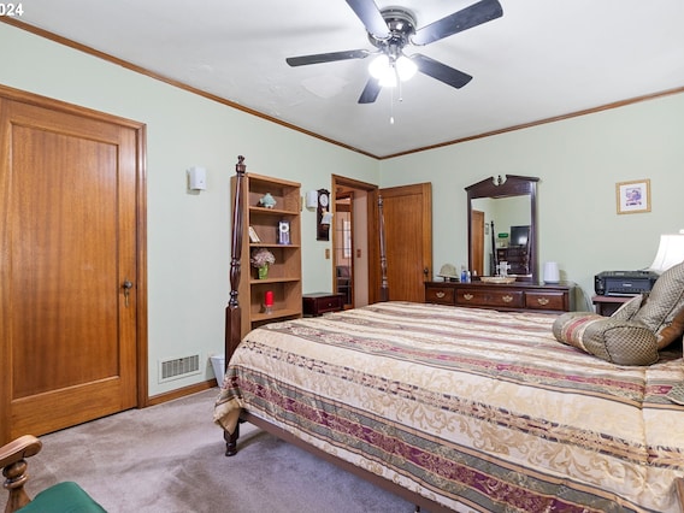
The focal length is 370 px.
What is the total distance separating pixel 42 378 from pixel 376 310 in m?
2.30

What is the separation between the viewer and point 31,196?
2.48 m

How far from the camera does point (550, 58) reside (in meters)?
2.75

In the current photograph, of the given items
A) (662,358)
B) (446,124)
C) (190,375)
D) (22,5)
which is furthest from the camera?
(446,124)

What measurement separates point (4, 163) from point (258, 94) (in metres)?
1.94

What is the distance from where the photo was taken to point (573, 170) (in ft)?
12.4

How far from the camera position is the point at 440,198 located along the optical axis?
15.7 ft

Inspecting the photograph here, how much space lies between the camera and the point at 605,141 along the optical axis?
358 centimetres

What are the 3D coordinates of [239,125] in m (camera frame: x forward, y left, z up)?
(3.70, 1.02, 1.30)

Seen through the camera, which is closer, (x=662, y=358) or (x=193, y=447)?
(x=662, y=358)

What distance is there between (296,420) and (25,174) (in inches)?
93.2

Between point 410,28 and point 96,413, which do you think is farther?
point 96,413

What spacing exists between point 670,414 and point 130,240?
3.25 m

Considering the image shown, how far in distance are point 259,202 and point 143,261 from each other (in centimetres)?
125

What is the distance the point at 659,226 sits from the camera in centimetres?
332

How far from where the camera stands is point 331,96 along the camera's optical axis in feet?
11.3

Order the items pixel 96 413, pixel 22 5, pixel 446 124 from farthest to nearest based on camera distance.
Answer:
pixel 446 124, pixel 96 413, pixel 22 5

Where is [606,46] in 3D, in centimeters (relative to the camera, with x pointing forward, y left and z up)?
(257, -191, 151)

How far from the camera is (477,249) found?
14.5ft

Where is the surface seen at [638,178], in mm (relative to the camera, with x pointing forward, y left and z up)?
(3417, -2850, 745)

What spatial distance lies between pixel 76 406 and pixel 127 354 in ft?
1.43

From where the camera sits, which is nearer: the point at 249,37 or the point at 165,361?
the point at 249,37

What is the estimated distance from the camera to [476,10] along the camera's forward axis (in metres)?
1.76
